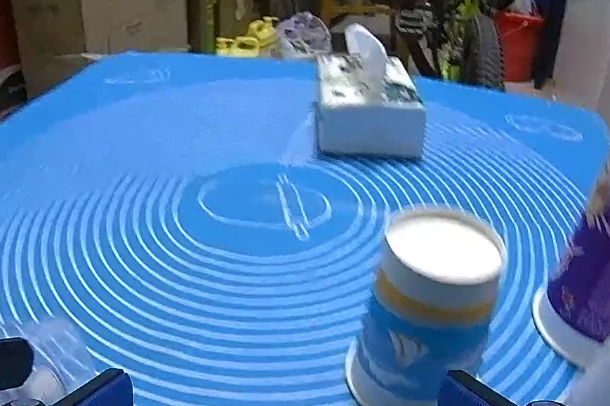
What's the tissue box at column 366, row 116's width?
[A] 141 mm
[B] 218 mm
[C] 60 mm
[D] 92 mm
Answer:
[D] 92 mm
Which is closer to where the photo was taken from, the tissue box at column 366, row 116 or the white-blue cup at column 436, row 287?
[A] the tissue box
[B] the white-blue cup
Answer:
[B] the white-blue cup
